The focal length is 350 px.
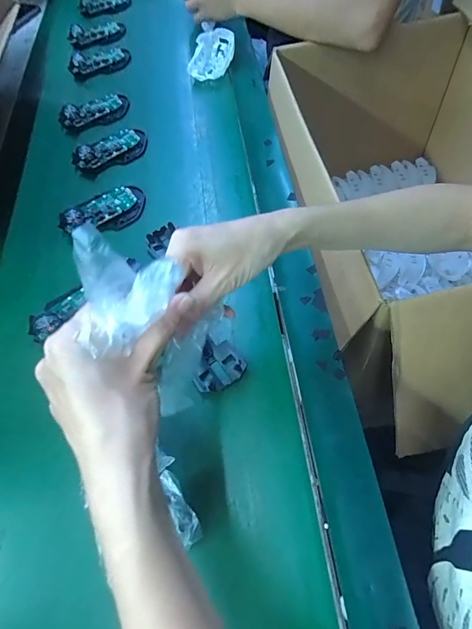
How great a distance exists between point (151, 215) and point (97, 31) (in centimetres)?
51.9

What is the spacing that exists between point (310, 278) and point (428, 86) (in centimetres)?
53.2

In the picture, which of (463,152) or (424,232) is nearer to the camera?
(424,232)

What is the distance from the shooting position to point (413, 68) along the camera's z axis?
2.004ft

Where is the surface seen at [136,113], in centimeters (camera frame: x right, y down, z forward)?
(-16.6, -33.8, 60.8)

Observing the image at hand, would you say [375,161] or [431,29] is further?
[375,161]

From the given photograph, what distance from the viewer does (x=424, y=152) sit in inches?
30.79

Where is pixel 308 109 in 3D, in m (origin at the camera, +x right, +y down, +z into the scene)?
(0.144, -0.403, 0.687)

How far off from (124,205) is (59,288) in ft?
0.462

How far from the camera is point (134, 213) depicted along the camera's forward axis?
49.9 cm

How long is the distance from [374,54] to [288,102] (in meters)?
0.208

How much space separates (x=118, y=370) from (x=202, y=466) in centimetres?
16.8

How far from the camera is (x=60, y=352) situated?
19.7 centimetres

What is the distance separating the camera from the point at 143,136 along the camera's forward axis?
0.572 meters

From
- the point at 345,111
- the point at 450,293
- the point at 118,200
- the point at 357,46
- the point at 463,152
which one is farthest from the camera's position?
the point at 463,152

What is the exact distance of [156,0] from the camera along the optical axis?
82.4cm

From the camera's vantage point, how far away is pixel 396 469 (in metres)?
0.375

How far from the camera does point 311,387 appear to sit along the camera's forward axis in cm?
34.7

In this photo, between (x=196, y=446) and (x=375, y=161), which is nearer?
(x=196, y=446)

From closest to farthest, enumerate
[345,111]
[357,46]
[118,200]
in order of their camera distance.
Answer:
[118,200]
[357,46]
[345,111]

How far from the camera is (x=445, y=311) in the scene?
1.047 feet

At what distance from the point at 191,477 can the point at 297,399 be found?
0.122 m

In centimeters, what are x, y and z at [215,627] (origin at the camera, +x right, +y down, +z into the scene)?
(-0.9, 15.1, 17.0)
